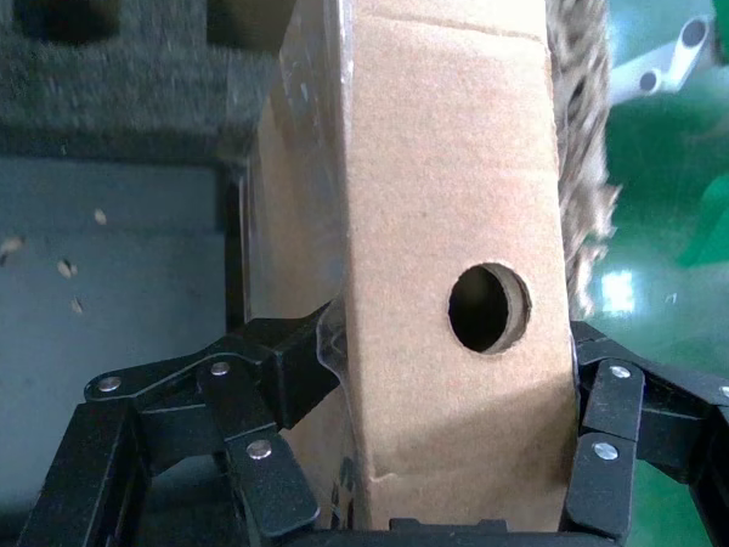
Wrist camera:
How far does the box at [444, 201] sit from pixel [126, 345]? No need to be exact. Approximately 31 centimetres.
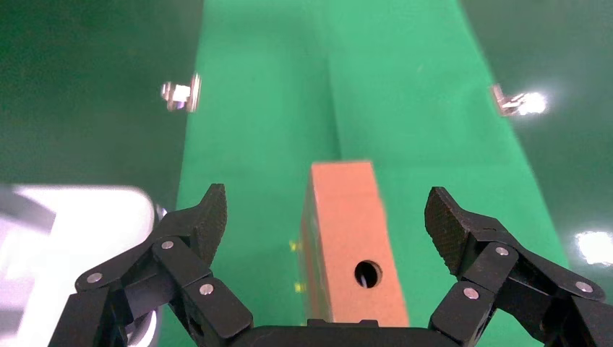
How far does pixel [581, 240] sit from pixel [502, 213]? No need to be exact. Approximately 12 centimetres.
